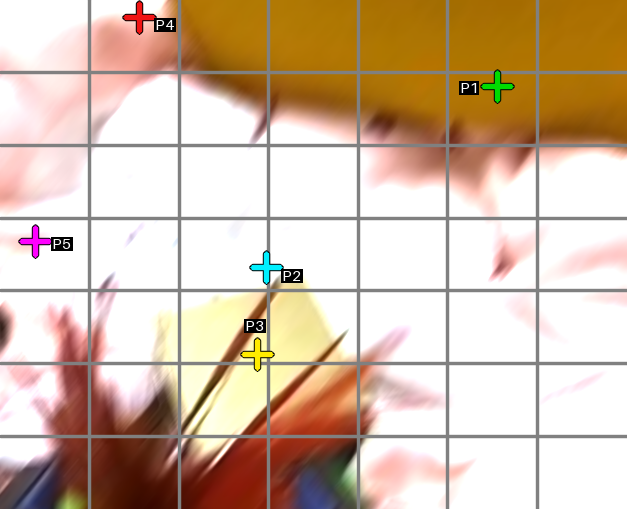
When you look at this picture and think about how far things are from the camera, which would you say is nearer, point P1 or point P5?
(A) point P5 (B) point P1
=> B
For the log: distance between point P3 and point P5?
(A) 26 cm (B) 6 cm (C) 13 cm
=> C
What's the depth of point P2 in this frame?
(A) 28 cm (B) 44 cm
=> A
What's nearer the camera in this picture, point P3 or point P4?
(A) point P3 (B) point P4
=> A
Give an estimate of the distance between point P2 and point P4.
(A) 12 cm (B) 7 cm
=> A
